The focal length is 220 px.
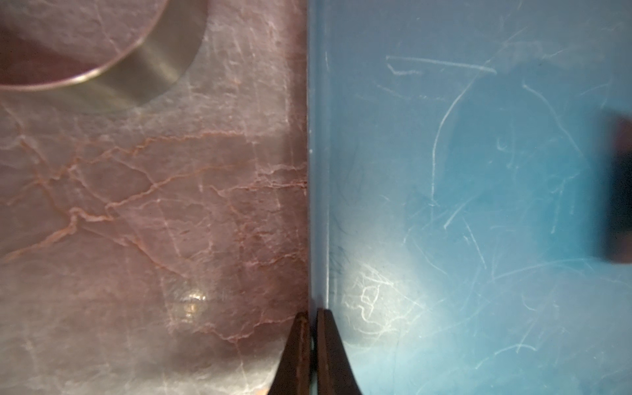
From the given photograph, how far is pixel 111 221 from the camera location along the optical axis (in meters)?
0.09

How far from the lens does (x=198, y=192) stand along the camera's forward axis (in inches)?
3.50

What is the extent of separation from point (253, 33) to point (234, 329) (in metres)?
0.11

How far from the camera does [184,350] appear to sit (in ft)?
0.31

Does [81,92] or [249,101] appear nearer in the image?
[81,92]

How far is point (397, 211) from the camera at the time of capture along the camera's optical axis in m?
0.10

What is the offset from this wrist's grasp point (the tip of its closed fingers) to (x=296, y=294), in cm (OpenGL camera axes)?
(-0.8, 0.9, -0.3)

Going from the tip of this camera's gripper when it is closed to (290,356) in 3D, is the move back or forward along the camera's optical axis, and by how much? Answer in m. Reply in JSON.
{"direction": "back", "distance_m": 0.026}

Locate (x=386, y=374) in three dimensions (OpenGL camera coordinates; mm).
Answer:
(34, -79, -104)

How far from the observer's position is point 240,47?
8.6 cm

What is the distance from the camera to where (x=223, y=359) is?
9.7 centimetres

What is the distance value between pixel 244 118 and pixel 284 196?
1.32 inches

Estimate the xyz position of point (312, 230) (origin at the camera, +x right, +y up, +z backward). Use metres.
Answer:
(0.000, -0.014, -0.095)

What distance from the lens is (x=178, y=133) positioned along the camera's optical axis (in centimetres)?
8.6

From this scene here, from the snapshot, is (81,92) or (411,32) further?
(411,32)

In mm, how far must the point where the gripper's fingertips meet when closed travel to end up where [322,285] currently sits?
15

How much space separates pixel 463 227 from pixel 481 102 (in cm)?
5.1

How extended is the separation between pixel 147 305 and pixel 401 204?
0.11m

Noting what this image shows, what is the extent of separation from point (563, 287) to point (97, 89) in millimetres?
208

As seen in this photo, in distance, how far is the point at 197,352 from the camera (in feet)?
0.31

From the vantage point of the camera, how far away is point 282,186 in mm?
93

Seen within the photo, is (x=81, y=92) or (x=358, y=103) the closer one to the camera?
(x=81, y=92)

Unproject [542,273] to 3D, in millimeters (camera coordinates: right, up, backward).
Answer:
(112, -35, -108)

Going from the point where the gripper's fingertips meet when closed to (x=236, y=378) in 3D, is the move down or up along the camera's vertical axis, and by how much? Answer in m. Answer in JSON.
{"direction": "down", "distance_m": 0.025}

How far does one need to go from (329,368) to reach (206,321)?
58mm
